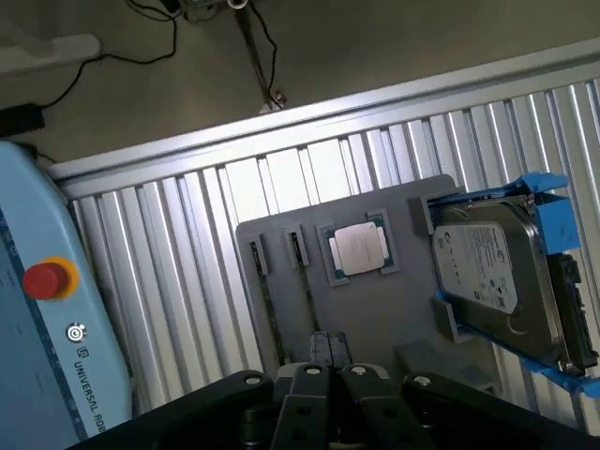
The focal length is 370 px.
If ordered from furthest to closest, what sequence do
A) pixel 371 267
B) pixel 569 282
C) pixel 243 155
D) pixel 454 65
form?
pixel 454 65, pixel 243 155, pixel 371 267, pixel 569 282

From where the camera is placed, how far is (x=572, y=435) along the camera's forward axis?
7.6cm

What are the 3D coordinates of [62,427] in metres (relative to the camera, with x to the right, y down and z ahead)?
(-0.206, 0.173, 0.317)

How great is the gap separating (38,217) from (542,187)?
1.177 feet

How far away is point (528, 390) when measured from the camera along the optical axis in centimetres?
34.8

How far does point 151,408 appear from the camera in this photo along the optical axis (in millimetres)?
346

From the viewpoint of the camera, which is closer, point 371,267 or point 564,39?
point 371,267

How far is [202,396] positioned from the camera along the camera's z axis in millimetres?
91

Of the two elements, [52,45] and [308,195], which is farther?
[52,45]

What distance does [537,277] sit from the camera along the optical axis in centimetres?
19.7

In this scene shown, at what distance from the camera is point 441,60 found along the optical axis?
1.172m

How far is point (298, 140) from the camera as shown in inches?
13.68

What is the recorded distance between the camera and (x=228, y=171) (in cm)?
34.7

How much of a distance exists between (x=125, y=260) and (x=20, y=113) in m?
1.207

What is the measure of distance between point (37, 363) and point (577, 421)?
1.632ft

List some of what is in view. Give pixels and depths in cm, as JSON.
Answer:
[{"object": "grey holder tray", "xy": [374, 313], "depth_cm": 33.9}]

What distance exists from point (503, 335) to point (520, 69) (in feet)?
0.831

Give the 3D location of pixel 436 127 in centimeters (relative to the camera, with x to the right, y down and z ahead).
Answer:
(13.0, -9.7, 34.8)
